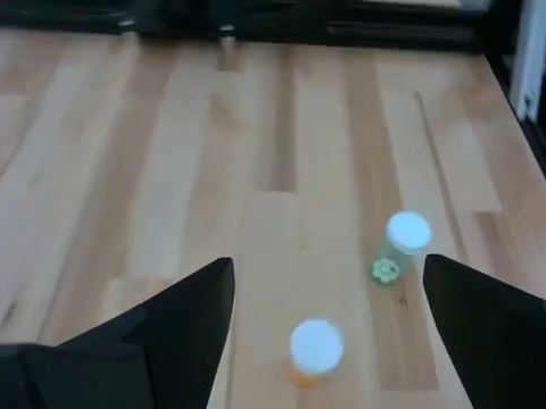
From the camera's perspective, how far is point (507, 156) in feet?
1.119

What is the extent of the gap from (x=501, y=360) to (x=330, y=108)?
330mm

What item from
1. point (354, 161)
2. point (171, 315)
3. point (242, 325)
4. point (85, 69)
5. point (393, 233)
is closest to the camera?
point (171, 315)

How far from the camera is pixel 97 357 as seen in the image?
0.048m

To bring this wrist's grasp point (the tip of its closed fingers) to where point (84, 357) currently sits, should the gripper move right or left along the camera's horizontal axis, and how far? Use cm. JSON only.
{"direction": "left", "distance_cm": 3.9}

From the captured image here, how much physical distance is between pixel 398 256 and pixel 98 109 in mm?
309

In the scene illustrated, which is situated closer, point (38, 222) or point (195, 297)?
point (195, 297)

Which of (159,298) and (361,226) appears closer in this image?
(159,298)

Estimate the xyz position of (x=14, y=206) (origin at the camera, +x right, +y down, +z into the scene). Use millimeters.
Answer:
(-203, 1, 299)

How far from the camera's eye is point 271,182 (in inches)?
12.51

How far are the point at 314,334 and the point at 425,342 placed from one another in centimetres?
10.4

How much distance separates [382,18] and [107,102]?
330mm

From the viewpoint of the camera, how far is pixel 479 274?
0.280 ft

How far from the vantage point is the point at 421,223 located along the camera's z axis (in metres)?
0.224

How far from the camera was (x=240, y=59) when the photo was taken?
415 mm

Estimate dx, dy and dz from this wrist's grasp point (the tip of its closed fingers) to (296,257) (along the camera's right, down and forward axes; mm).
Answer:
(2, 20, 170)

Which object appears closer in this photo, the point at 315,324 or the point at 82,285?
the point at 315,324

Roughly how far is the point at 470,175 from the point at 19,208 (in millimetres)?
382

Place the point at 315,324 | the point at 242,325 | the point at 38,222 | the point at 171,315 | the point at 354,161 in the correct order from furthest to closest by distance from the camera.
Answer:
the point at 354,161, the point at 38,222, the point at 242,325, the point at 315,324, the point at 171,315

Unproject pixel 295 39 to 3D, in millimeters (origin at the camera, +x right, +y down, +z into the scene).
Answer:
(27, -194, 432)

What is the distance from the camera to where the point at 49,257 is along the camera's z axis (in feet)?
0.902

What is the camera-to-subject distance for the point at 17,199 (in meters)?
0.303

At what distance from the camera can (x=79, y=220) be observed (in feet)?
0.961

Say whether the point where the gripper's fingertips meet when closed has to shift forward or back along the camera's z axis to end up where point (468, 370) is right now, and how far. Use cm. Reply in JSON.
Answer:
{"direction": "back", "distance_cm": 2.8}

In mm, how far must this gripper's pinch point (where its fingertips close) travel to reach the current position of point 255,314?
157

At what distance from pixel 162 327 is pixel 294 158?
278 millimetres

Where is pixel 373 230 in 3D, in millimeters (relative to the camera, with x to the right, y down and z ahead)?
(81, 21, 292)
